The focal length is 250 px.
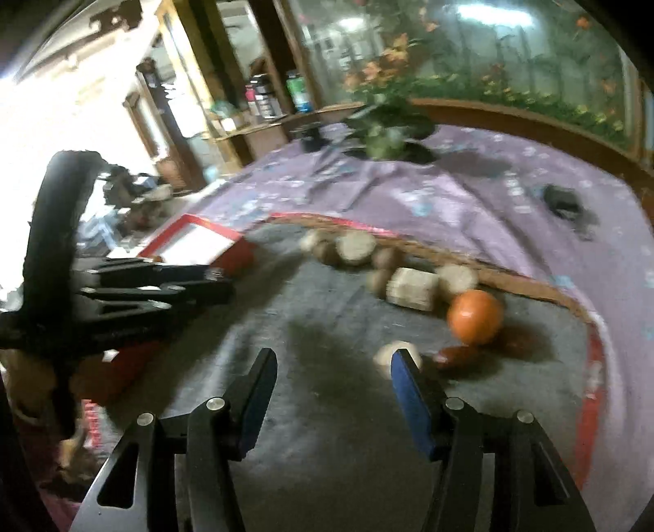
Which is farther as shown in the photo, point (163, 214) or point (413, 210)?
point (163, 214)

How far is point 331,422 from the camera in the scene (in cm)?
13.9

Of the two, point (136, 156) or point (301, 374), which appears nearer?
point (301, 374)

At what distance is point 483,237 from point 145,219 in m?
3.76

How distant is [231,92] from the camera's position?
1572mm

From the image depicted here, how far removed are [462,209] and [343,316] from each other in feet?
0.54

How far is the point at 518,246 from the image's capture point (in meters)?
0.17

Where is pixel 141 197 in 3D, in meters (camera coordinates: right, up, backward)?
(-2.305, 1.154, -2.296)

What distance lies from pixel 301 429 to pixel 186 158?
4.04 metres

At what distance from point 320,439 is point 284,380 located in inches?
1.95

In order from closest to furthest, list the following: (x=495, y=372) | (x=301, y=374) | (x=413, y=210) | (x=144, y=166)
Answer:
1. (x=495, y=372)
2. (x=301, y=374)
3. (x=413, y=210)
4. (x=144, y=166)

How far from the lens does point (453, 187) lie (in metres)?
0.25

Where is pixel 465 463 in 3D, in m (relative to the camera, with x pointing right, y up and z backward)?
(0.035, -0.044, -0.047)

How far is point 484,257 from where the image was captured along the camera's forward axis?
0.19m

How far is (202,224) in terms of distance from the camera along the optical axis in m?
0.37

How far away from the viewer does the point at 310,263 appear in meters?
0.24

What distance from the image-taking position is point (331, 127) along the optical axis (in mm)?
637

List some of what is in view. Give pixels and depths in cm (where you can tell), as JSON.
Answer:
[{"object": "orange", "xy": [474, 315], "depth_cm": 12.9}, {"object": "pale chunk", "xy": [386, 357]}, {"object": "date", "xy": [458, 356], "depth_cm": 13.2}]
